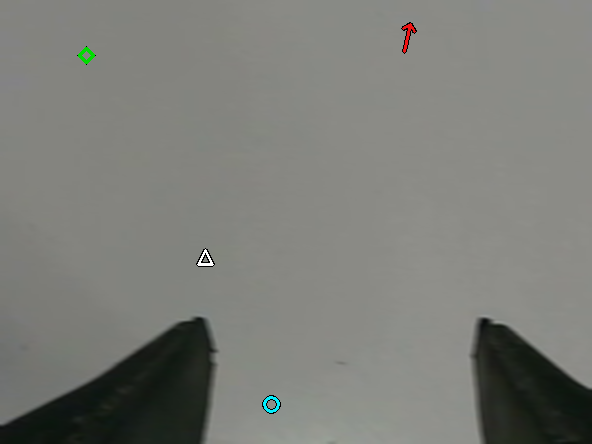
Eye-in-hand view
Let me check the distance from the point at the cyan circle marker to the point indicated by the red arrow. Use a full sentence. Measured point to point, the point at the cyan circle marker and the point indicated by the red arrow are 23.0 cm apart.
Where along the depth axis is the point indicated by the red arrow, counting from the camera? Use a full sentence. The point indicated by the red arrow appears at a camera distance of 44.2 cm.
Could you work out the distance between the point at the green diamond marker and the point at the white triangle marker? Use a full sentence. Between the point at the green diamond marker and the point at the white triangle marker, the distance is 11.8 cm.
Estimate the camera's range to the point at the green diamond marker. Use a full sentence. Relative to the camera, the point at the green diamond marker sits at a depth of 39.4 cm.
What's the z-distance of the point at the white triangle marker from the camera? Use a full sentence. In camera coordinates, the point at the white triangle marker has a depth of 37.8 cm.
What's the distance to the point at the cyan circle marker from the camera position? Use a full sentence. The distance between the camera and the point at the cyan circle marker comes out to 36.5 cm.
